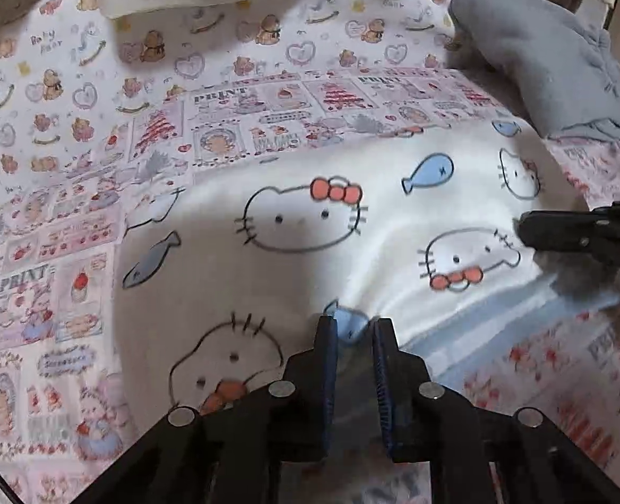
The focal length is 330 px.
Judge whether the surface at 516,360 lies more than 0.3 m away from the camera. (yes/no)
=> no
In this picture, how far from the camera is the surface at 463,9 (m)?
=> 0.298 m
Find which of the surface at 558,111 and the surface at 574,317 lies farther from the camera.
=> the surface at 558,111
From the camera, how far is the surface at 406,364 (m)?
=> 0.089 m
